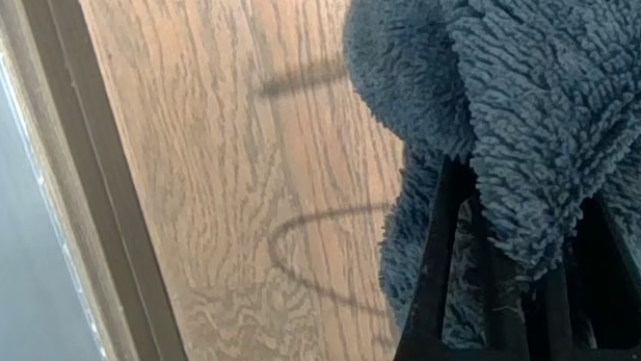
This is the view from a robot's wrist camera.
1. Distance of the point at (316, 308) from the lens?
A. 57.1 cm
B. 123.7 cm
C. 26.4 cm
A.
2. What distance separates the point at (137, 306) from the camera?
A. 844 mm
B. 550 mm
B.
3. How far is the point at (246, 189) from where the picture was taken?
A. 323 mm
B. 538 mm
B.
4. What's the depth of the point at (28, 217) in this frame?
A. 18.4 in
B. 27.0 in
A.
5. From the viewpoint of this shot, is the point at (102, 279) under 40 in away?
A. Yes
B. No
A.
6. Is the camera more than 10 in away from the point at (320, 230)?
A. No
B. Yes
B.
